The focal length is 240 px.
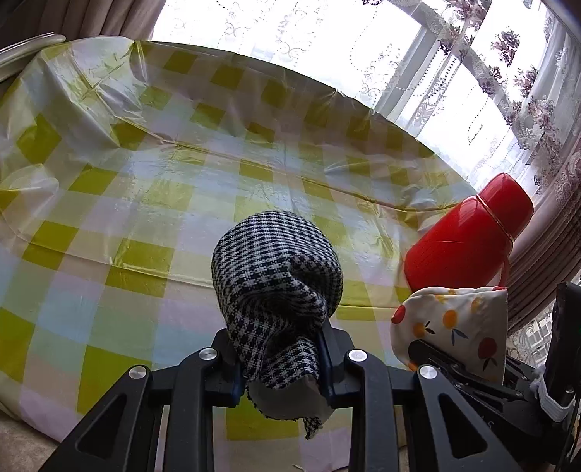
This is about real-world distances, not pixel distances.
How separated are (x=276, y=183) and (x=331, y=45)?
435mm

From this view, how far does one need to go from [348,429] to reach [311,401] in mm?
123

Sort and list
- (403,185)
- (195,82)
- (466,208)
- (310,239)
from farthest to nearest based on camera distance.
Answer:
(403,185) > (195,82) > (466,208) > (310,239)

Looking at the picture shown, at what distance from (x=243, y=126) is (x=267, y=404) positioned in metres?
0.45

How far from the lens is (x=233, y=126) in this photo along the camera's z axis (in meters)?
0.41

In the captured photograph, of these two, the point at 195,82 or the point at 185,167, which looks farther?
the point at 195,82

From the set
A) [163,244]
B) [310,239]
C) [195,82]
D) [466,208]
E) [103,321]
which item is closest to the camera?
[310,239]

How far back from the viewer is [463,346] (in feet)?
0.40

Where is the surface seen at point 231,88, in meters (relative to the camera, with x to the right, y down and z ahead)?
(-0.114, -0.297, 0.401)

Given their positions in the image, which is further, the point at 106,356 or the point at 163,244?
the point at 163,244

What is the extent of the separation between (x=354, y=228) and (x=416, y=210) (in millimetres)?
226

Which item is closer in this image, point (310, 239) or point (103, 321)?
point (310, 239)

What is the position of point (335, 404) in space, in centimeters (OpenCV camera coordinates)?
(1.5, 5.4, 6.2)

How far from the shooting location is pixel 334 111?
0.48m

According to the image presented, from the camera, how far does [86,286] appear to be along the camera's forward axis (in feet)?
0.46

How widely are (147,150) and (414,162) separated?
592mm

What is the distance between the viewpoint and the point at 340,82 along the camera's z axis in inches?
21.33

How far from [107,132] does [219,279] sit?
331 millimetres

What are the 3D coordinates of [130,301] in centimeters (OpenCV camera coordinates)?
(-12.8, 5.1, 15.5)

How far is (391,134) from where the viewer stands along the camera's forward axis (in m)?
0.53

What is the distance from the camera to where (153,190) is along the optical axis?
0.819 feet

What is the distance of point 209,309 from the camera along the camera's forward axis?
0.601 feet

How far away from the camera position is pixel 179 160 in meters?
0.31
